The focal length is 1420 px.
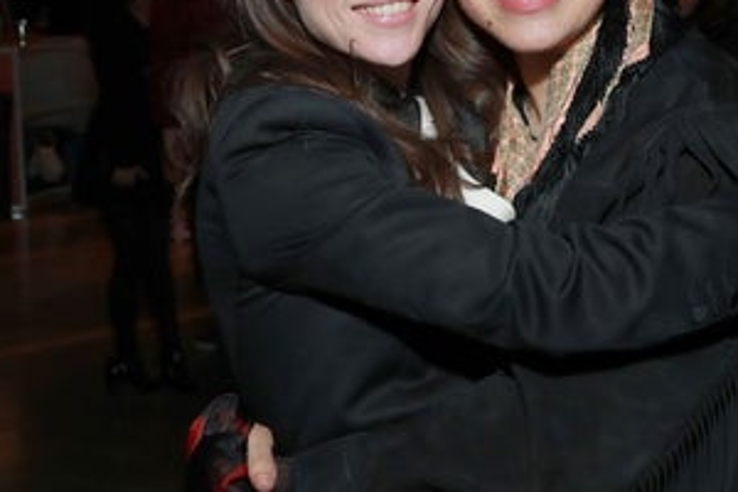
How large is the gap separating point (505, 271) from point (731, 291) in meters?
0.20

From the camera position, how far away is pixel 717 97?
133 cm

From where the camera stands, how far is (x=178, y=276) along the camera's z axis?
7.24m

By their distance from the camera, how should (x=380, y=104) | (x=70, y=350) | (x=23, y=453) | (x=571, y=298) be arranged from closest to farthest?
(x=571, y=298), (x=380, y=104), (x=23, y=453), (x=70, y=350)

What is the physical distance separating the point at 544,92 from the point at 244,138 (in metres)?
0.41

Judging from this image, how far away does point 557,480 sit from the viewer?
1.24 metres

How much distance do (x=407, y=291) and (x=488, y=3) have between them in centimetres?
42

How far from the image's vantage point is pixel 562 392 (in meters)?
1.26

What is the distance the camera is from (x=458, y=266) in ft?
3.98

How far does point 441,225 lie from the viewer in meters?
1.23

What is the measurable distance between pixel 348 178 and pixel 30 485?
10.9ft

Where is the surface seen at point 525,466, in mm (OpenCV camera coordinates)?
(138, 194, 1245)

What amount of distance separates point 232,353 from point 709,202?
1.72ft

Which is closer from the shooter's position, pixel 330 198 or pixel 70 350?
pixel 330 198

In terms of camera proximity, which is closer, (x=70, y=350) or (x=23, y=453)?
(x=23, y=453)

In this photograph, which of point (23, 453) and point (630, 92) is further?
point (23, 453)

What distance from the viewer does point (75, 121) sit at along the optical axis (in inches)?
377

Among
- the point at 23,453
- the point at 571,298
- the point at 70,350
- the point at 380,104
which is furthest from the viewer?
the point at 70,350

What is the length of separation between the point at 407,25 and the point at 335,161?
24cm

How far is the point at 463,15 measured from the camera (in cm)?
165

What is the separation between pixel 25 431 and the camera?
4832mm

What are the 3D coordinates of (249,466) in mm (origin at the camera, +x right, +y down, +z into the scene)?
(-114, 212, 1381)

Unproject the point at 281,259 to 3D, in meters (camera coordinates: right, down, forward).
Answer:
(-0.08, 0.01, 1.30)
